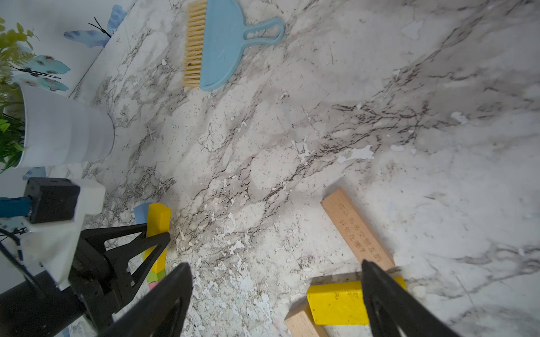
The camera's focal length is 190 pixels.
[INFO] jaw tips to the tan block at column 356, row 230 forward along the gripper's pointing direction: 2.8 inches
[INFO] hand move to the yellow block at column 336, row 304: Right 2.5 inches, down 4.1 inches, forward 1.8 inches
[INFO] L/R of the tan block at column 356, row 230 w.r.t. gripper: Right
